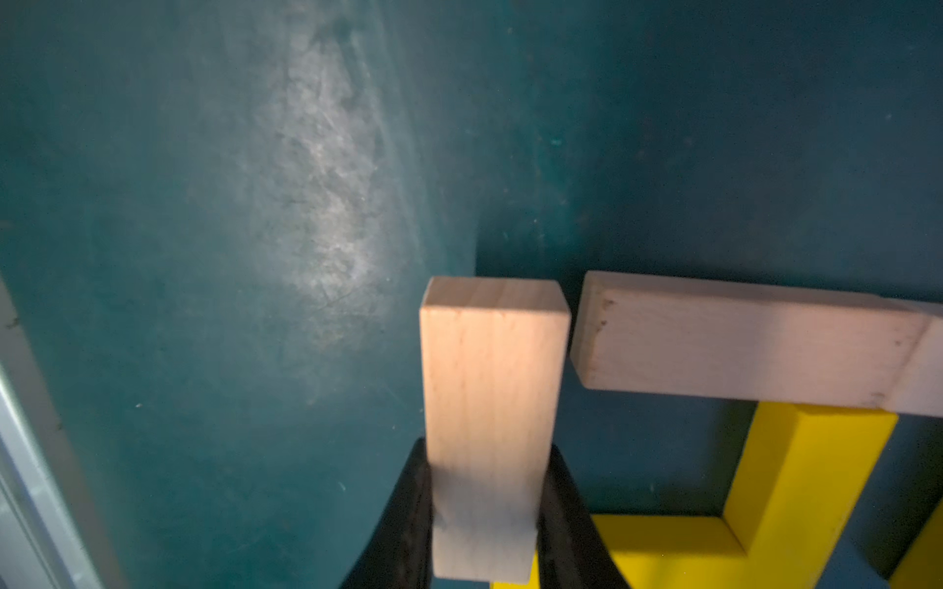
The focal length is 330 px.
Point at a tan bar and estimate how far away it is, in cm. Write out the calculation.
Location: (740, 342)
Edges: (755, 400), (765, 285)
Apparent size = sqrt((765 - 755)^2 + (400 - 285)^2) = 115 px
Real size: about 3.1 cm
Distance from the camera = focal length * real size / apparent size = 330 * 3.1 / 115 = 8.9 cm
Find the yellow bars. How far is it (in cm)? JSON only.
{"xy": [806, 469], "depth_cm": 10.6}
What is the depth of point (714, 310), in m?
0.09
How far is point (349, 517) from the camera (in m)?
0.13
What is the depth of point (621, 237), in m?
0.10
